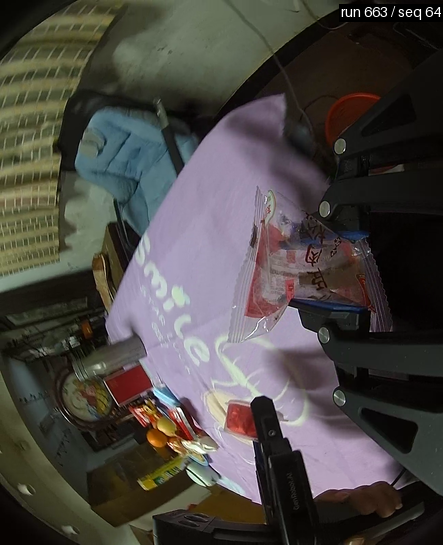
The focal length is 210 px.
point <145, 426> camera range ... 591 mm
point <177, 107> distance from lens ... 739 mm
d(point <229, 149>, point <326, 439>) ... 367 mm
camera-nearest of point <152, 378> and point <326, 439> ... point <326, 439>
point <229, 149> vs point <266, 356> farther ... point <266, 356>
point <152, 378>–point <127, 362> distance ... 130 mm
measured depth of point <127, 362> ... 473 mm
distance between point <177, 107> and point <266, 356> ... 1054 mm
